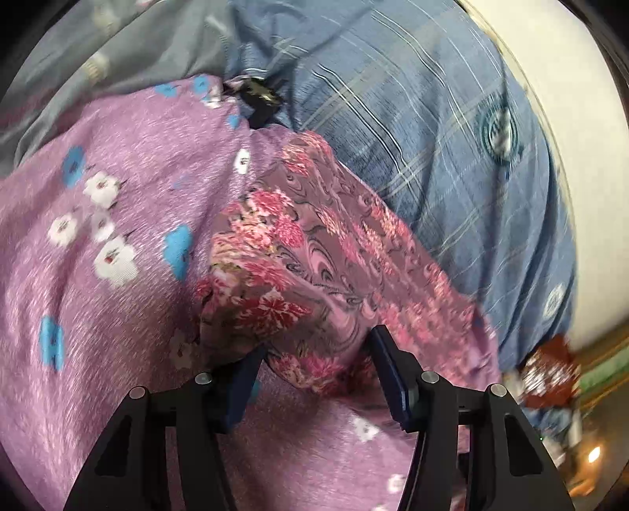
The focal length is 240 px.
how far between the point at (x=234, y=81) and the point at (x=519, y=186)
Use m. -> 0.486 meters.
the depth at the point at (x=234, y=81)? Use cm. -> 23.2 centimeters.
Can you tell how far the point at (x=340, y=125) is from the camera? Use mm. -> 289 millimeters.
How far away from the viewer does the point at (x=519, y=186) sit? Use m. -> 0.314 meters.
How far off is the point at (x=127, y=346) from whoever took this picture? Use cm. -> 8.3 centimeters.
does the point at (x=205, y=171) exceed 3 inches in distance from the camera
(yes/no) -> Yes.
